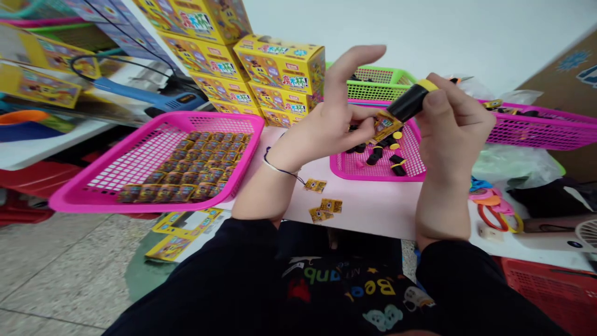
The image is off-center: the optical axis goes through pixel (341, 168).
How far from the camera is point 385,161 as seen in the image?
1.527 ft

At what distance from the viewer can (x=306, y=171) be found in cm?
43.4

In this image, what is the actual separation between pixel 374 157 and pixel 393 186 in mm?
121

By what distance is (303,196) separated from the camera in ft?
1.222

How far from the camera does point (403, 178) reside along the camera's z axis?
0.322m

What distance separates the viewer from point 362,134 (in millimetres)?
163

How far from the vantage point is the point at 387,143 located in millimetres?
487

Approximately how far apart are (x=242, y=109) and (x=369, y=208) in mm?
552

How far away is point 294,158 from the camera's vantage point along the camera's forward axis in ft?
0.531

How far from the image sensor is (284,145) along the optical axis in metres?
0.163

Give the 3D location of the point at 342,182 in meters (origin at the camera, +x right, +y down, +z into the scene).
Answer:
(0.003, 0.053, 0.414)

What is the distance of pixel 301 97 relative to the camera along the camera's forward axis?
38.2 cm

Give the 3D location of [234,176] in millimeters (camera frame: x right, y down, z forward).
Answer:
(-217, 23, 299)

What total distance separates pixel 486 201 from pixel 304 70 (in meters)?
0.620

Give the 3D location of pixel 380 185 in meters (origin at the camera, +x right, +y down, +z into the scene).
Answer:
(0.111, 0.063, 0.425)

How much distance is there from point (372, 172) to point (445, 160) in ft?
0.895
